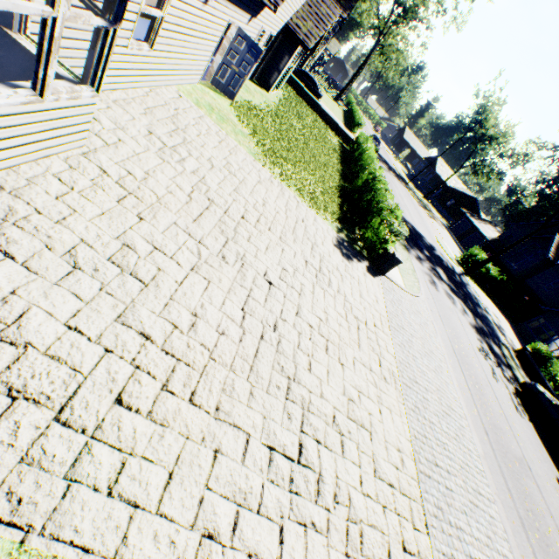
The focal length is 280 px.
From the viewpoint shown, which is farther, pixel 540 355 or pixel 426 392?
pixel 540 355

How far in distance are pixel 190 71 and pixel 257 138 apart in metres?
3.08

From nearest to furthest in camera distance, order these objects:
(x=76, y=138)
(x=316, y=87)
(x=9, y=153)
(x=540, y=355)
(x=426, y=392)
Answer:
(x=9, y=153) < (x=76, y=138) < (x=426, y=392) < (x=540, y=355) < (x=316, y=87)

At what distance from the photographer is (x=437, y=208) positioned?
2431 inches

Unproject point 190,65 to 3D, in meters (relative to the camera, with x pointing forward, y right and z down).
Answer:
(9.09, -2.88, -6.94)

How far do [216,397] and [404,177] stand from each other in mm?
58508

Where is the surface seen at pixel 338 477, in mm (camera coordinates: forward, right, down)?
(4461, 941, 3158)

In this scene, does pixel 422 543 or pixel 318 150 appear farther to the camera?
pixel 318 150

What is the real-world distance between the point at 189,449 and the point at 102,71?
5.46 m

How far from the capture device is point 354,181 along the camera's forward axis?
57.1ft

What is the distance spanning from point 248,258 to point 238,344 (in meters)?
2.21

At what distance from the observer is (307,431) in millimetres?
4582

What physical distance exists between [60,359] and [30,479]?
107 centimetres

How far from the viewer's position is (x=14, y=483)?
92.0 inches

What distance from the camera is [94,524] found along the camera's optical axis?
8.18ft

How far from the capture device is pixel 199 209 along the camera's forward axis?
20.2 feet

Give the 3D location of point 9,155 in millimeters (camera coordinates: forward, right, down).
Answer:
(3715, -3593, -1654)

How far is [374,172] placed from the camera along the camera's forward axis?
16.0 m

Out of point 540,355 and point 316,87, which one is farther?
point 316,87

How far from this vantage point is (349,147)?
25.4 meters

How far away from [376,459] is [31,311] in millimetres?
5867

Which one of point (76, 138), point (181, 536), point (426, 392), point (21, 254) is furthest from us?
point (426, 392)

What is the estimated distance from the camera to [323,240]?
381 inches
